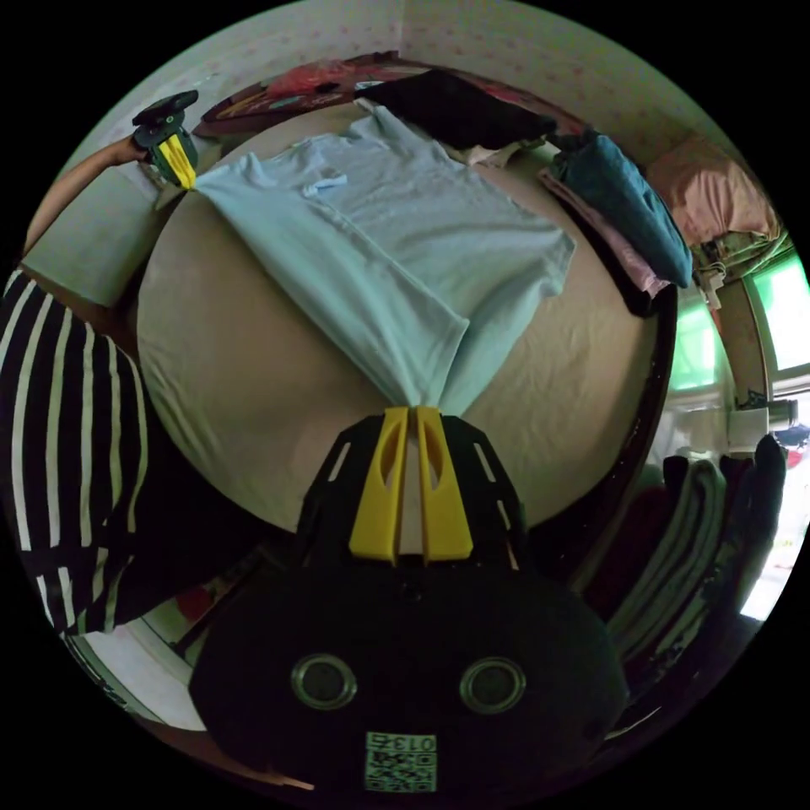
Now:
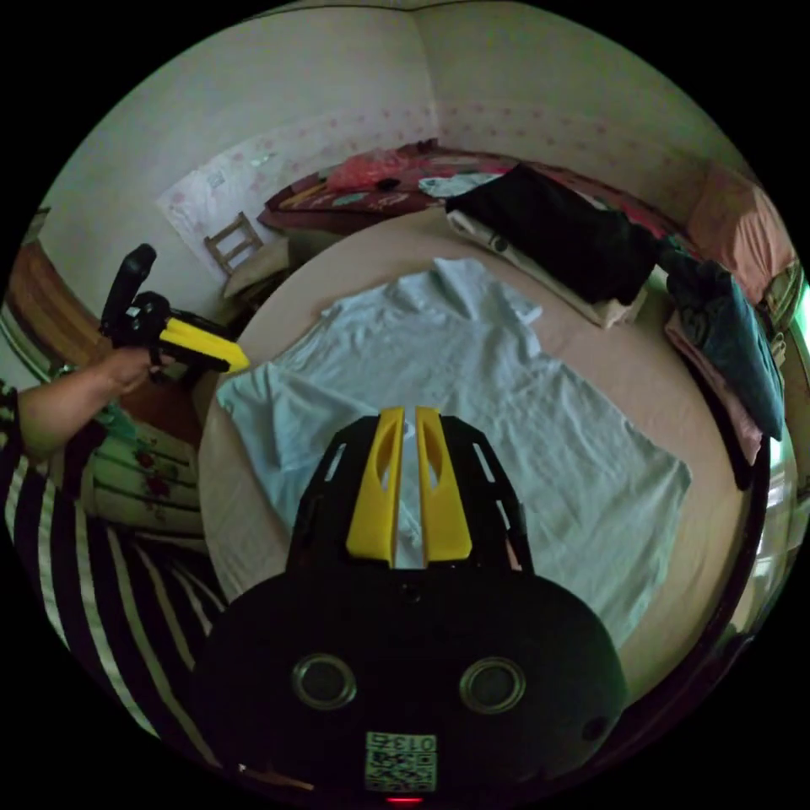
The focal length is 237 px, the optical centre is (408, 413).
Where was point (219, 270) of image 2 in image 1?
[151, 188]
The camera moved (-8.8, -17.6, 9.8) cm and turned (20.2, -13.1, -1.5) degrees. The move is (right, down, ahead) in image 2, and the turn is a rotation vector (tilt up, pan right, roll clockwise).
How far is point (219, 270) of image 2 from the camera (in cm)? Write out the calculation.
Match in image 1: (151, 188)
Lens distortion: too large to triangulate
Depth ~ 109.6 cm
